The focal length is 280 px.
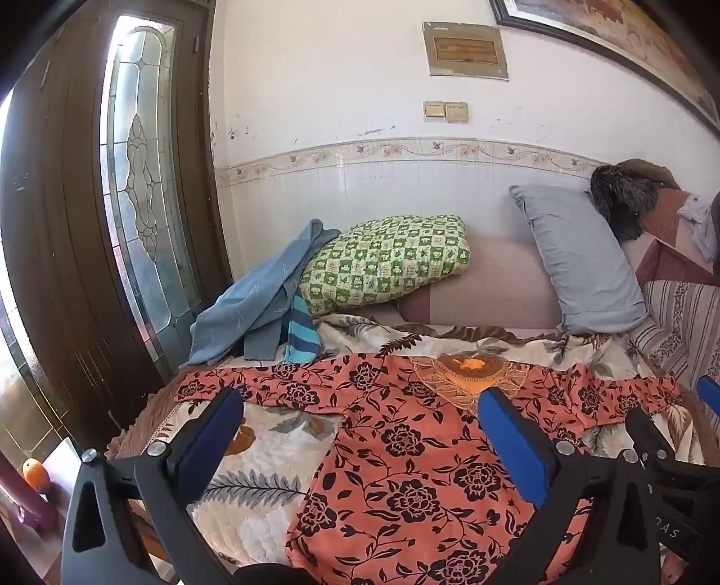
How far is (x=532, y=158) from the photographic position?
80.6 cm

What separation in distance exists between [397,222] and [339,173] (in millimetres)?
349

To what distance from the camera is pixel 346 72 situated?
0.831 metres

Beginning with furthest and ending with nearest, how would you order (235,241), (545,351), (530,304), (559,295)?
(235,241) > (530,304) > (559,295) > (545,351)

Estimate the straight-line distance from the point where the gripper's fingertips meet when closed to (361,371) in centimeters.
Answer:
47.1

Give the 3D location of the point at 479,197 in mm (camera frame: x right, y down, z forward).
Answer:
(472, -434, 942)

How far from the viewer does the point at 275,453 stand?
0.416 meters

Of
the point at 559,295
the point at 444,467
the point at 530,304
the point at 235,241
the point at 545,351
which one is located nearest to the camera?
the point at 444,467

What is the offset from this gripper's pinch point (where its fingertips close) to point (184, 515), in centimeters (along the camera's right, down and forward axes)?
(-4.1, 1.4, -8.9)

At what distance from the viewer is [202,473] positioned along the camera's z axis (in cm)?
6.8

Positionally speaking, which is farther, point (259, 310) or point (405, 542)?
point (259, 310)

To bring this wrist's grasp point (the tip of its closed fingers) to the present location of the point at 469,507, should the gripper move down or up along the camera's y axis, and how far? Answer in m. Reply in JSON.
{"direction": "down", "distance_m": 0.249}

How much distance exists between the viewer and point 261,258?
1.318 meters

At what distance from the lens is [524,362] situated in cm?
59.8

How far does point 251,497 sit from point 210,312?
0.499 meters

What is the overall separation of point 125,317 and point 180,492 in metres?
1.001

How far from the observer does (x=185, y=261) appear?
1.001 metres

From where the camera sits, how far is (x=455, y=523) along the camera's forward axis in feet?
0.918

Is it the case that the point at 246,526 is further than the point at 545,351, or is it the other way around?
the point at 545,351

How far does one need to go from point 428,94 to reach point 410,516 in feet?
4.107

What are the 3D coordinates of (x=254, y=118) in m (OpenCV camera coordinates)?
(-0.489, -0.888, 0.993)

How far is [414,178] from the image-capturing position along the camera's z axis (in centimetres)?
97.8

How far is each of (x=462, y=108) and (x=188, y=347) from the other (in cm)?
150.4

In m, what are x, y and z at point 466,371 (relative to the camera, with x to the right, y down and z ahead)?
(0.244, 0.140, 0.583)

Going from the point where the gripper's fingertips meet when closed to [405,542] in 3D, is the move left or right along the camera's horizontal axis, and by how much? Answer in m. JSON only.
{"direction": "right", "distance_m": 0.062}

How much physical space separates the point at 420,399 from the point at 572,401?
34.0 cm
